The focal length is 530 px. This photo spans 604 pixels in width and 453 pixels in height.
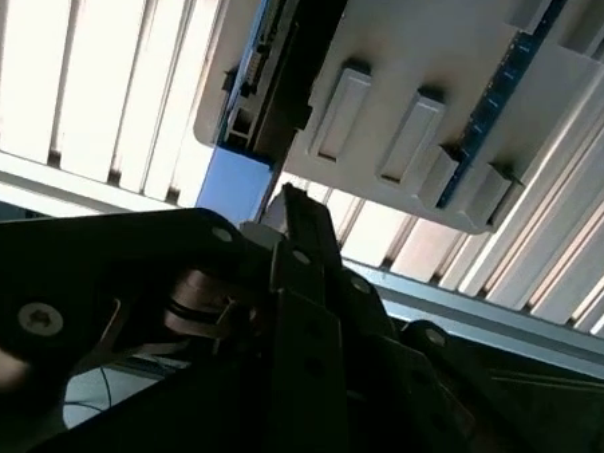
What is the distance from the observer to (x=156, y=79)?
31.6 cm

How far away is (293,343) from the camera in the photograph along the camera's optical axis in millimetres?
86

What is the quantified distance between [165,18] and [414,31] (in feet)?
0.46

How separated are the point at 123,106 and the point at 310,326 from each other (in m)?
0.27

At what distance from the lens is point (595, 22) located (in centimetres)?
29.5

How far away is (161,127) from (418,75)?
0.516 feet

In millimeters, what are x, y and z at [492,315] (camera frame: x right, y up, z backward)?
(145, -68, -414)

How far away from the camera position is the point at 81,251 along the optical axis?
3.47 inches

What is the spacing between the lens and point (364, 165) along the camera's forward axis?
340 mm

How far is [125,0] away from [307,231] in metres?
0.22

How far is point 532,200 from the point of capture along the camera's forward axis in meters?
0.37

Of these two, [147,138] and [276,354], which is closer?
[276,354]

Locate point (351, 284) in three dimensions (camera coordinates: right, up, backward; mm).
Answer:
(11, -13, -123)

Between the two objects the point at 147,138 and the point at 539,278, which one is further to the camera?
the point at 539,278

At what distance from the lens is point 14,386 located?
0.07 metres

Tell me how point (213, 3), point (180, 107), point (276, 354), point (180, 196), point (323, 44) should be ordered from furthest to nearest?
point (180, 196), point (180, 107), point (213, 3), point (323, 44), point (276, 354)

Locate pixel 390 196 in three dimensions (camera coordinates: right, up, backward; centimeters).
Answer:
(5.7, 1.9, -35.3)

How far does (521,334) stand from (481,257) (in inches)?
3.45

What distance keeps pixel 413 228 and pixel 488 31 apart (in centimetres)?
13.1

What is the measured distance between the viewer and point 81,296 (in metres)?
0.08

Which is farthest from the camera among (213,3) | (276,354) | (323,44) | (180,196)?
(180,196)

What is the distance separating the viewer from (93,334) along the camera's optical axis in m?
0.07

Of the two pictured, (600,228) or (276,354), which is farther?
(600,228)
